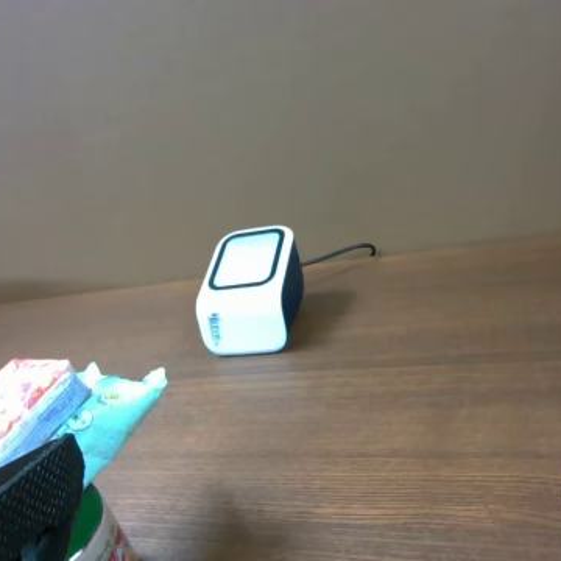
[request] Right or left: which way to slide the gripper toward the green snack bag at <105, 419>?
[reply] left
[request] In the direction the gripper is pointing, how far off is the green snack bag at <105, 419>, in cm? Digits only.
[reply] 13
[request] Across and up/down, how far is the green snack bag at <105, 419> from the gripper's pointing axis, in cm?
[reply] left by 11 / down by 10
